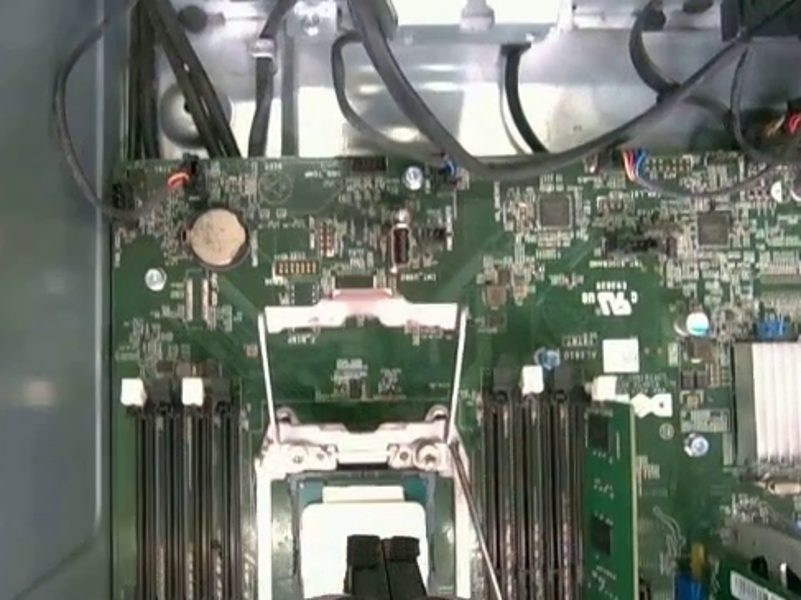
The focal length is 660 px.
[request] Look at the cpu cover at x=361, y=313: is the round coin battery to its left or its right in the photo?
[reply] Left.
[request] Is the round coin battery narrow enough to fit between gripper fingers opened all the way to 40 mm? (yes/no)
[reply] Yes.
